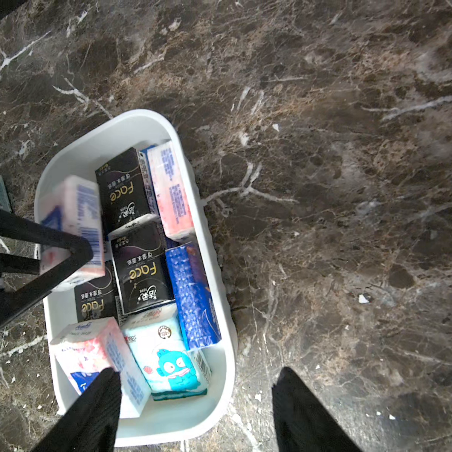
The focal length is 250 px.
Question: How far does the hand have to reach forward to get level with the white storage box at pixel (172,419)?
Answer: 0.050 metres

Question: With depth held fixed, what translation aligns the gripper with the white storage box?
Answer: 0.016 metres left and 0.115 metres down

Question: How far do the fingertips need to slide left or right to match up with the teal pack?
Answer: 0.015 metres left

Question: How far to go forward till I'm level with the teal pack?
Answer: 0.075 metres

